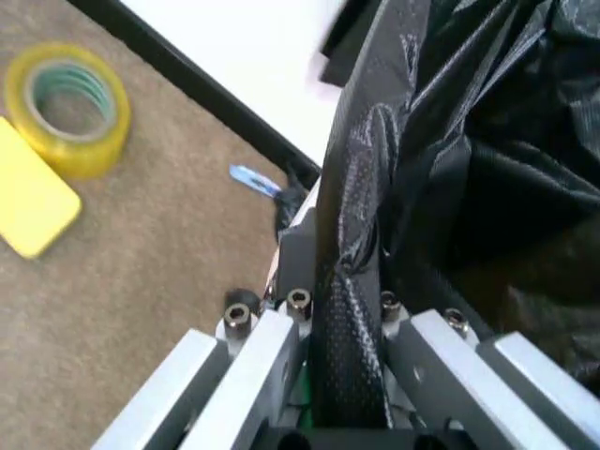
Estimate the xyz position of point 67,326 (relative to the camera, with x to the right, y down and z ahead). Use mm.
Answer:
(-264, 83, 338)

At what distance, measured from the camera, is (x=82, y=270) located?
362 mm

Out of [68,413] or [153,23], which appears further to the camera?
[153,23]

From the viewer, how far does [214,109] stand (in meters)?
0.52

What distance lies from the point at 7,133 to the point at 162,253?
7.54 inches

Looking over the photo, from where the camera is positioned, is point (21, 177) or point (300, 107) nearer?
point (21, 177)

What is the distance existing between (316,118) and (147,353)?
362 millimetres

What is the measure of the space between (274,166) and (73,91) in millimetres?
316

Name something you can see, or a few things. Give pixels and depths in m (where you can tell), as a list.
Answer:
- garbage bag (450, 141)
- tape roll (70, 107): 0.398 m
- yellow block (33, 201): 0.329 m

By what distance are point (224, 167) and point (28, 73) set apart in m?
0.26

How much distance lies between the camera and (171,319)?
40.5 cm

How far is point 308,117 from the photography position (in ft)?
1.67

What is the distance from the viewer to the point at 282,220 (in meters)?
0.55

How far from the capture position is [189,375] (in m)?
0.07

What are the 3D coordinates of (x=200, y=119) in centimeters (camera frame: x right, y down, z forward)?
(-17.2, -13.9, 51.4)

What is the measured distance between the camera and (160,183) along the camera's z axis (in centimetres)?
44.8

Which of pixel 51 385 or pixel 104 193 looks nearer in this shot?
pixel 51 385

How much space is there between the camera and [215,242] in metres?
0.47
